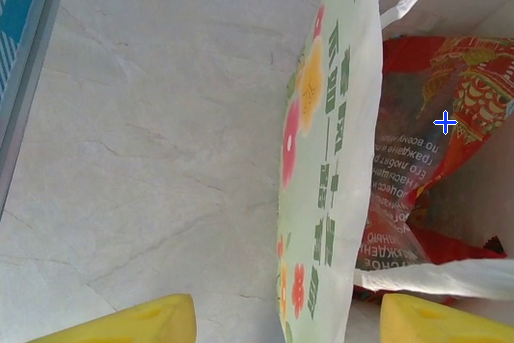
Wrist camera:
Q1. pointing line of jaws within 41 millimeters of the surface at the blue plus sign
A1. No.

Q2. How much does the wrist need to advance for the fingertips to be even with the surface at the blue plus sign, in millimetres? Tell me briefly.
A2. Approximately 129 millimeters.

